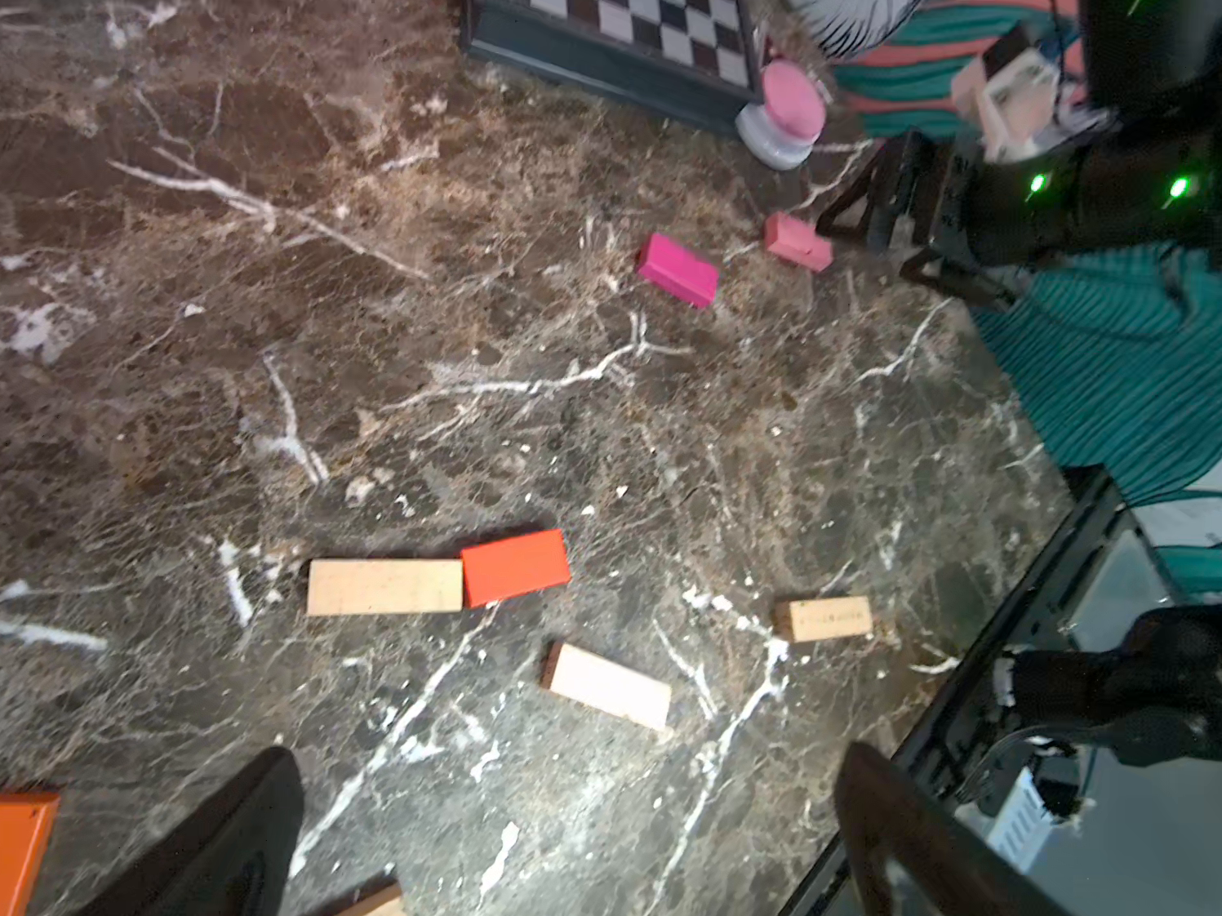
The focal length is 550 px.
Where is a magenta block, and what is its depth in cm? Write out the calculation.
Position in the image: (688, 277)
Edge pixels: (643, 249), (714, 293)
Size in the image = √((714 - 643)² + (293 - 249)²) = 84 px
Physical size ≈ 6.4 cm
Depth = focal length · physical size / size in the image = 550 · 6.4 / 84 = 41.9 cm
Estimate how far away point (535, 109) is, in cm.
41.2
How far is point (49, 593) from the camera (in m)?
0.239
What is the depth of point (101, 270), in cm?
27.6
